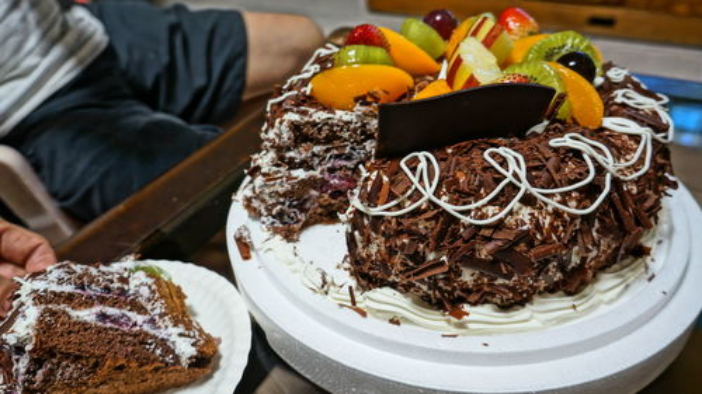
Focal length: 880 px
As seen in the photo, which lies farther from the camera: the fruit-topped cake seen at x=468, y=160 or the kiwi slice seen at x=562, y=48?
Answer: the kiwi slice
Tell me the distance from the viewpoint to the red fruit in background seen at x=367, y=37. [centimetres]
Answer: 49.8 centimeters
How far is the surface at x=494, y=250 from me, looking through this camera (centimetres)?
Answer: 40.8 centimeters
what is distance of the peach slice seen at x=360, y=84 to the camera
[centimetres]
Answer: 47.3 centimeters
